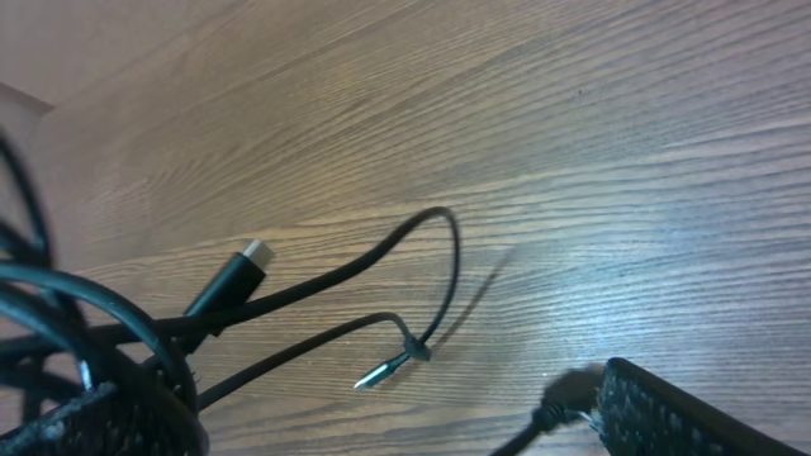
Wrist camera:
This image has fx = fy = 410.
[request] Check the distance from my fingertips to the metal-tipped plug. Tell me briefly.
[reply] The straight-line distance between the gripper tips and the metal-tipped plug is 9.5 inches.
